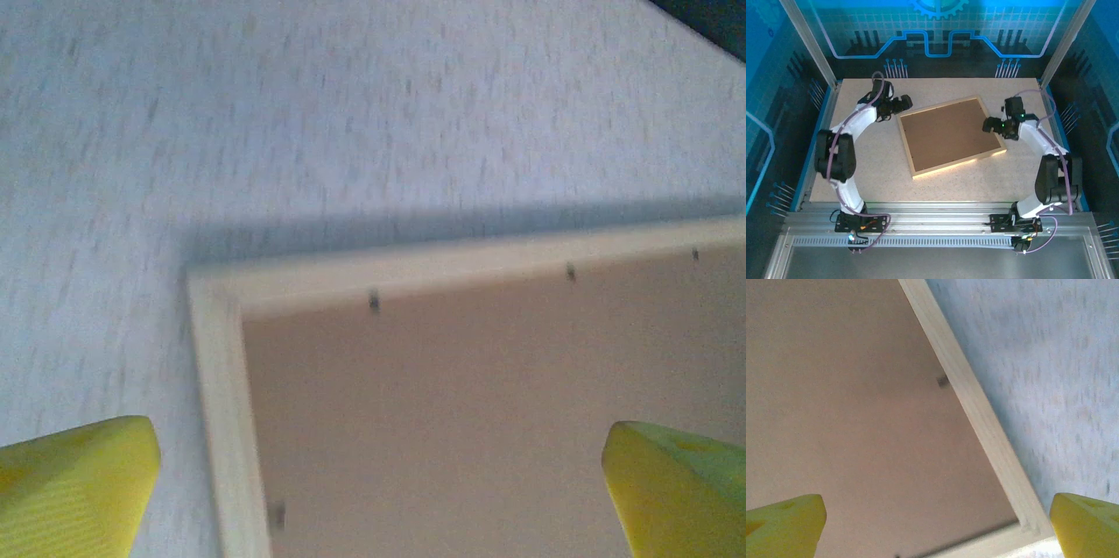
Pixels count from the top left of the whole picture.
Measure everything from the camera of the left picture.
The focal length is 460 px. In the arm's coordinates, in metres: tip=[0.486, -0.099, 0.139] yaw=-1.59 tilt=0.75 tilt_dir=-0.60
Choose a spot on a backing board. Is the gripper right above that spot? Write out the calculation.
Backing board: pixel (467, 408)
Where the gripper would land: (254, 387)
Error right in the picture ≈ 0.114 m
Error up in the picture ≈ -0.016 m
Picture right, in the arm's axes = (cos(yaw), sin(yaw)) = (cos(-1.59), sin(-1.59)) = (-0.019, -1.000)
Picture up, in the arm's axes = (-sin(yaw), cos(yaw)) = (1.000, -0.019)
Move = error right × picture right + error up × picture up = 0.114 × (-0.019, -1.000) + (-0.016) × (1.000, -0.019) = (-0.018, -0.114) m
Goal = tip + move = (0.486, -0.099) + (-0.018, -0.114) = (0.468, -0.213) m
Distance to move = √((-0.018)² + (-0.114)²) = 0.115 m
Lined up (within 0.02 m)? 0.115 ≥ 0.02, so no
